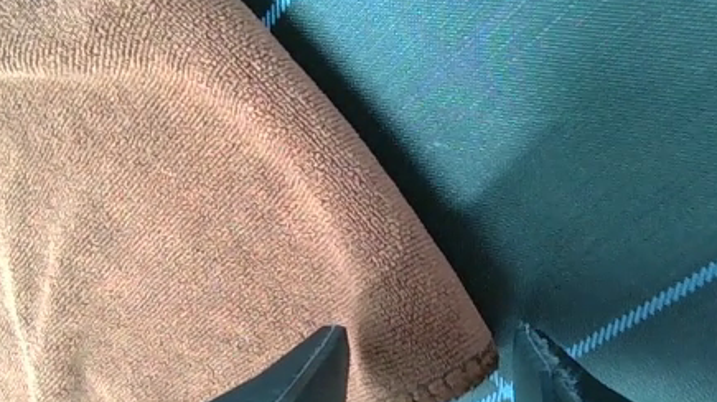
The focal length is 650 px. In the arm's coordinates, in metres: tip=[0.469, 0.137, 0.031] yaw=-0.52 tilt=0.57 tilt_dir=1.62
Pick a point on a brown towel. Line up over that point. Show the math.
Brown towel: pixel (145, 208)
Spot straight below the gripper: (432, 335)
Offset right in the picture ≈ -0.090 m
Offset up in the picture ≈ 0.018 m
Picture right, in the arm's axes = (cos(yaw), sin(yaw)) = (cos(-0.52), sin(-0.52)) = (0.868, -0.497)
Picture up, in the arm's axes = (-sin(yaw), cos(yaw)) = (0.497, 0.868)
Move = offset right × picture right + offset up × picture up = -0.090 × (0.868, -0.497) + 0.018 × (0.497, 0.868) = (-0.069, 0.060) m
Target = tip + move = (0.469, 0.137) + (-0.069, 0.060) = (0.400, 0.197) m
Distance to move = √((-0.069)² + 0.060²) = 0.091 m
Lined up already (within 0.02 m)? 0.091 ≥ 0.02, so no
